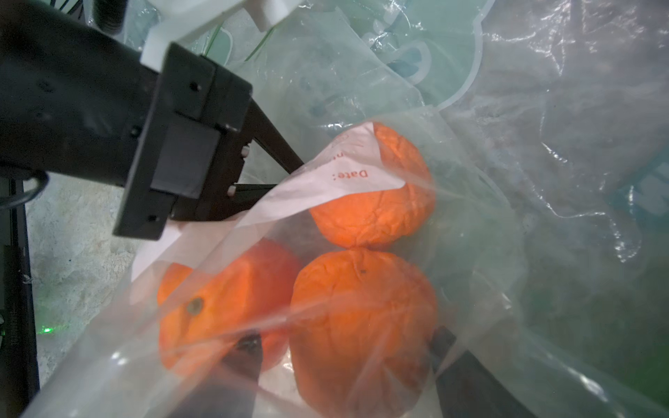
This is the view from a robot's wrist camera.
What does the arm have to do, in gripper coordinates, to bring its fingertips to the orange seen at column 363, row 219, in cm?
Shift 0.9 cm to the right, 3.6 cm up and 2.9 cm forward.
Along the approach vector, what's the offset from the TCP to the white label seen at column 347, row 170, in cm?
3.8 cm from the fingertips.
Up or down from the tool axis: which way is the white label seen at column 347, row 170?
It's up in the gripper's frame.
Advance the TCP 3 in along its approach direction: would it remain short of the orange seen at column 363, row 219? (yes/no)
No
